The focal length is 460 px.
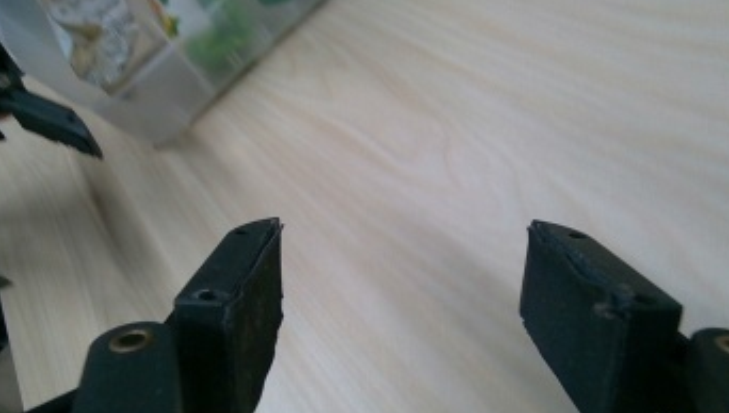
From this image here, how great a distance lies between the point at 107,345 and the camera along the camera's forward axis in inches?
2.56

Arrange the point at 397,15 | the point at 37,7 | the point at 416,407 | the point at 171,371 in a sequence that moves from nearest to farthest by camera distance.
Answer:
the point at 171,371 → the point at 416,407 → the point at 397,15 → the point at 37,7

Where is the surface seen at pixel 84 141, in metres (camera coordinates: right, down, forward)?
(-0.128, -0.030, 0.209)

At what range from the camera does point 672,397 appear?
0.221 ft

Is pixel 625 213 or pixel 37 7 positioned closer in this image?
pixel 625 213

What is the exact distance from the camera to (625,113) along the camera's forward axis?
0.636 feet

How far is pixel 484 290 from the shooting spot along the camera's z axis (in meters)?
0.179

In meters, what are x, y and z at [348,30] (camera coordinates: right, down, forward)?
(-0.010, -0.112, 0.297)

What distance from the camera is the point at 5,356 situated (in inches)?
14.99

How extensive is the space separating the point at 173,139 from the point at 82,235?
86mm

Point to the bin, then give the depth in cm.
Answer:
(163, 101), 28.3 cm

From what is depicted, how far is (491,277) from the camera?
0.594ft

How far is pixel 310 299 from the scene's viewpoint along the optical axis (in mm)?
208

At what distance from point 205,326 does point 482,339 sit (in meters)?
0.127

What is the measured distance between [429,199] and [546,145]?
5.5cm

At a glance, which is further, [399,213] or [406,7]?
[406,7]

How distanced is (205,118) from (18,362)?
0.183 metres

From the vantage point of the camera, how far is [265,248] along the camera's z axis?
0.287 feet
